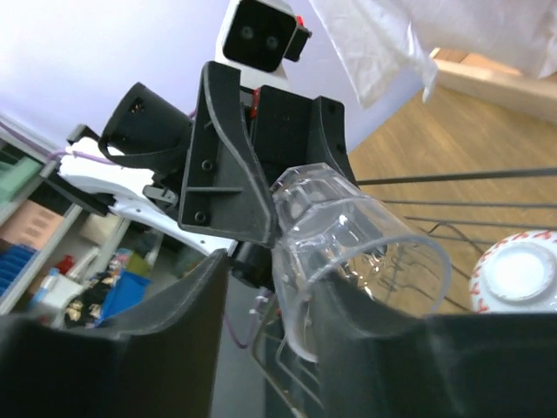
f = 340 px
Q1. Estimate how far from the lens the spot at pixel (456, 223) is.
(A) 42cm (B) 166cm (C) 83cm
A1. (A)

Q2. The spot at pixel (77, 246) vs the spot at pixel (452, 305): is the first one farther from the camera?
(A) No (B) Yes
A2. (B)

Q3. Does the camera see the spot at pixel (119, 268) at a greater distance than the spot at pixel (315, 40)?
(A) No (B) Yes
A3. (B)

